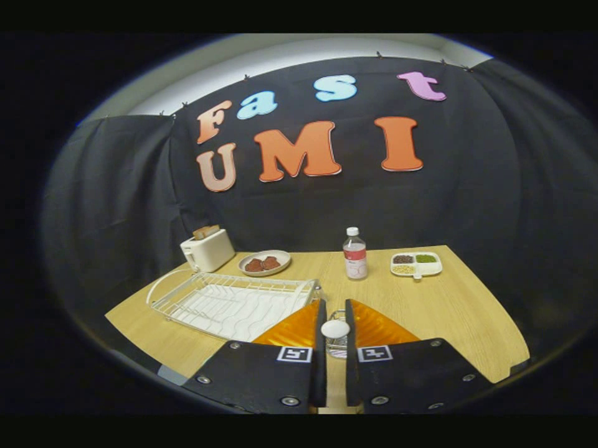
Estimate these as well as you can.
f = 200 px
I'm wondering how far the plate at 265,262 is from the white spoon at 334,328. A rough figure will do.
About 66 centimeters.
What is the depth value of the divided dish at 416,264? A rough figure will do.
About 54 centimeters.
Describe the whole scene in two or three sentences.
A black gripper with orange fingers reaches over a light wooden table that holds a toaster with bread in it, a plate of brown food, a wire dish rack, a bottle and a divided dish of small foods. Behind the table hangs a black curtain with large colorful letters spelling "Fast UMI".
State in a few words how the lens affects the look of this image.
Fisheye distortion with dark, rounded edges.
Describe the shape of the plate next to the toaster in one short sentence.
The plate is round and shallow.
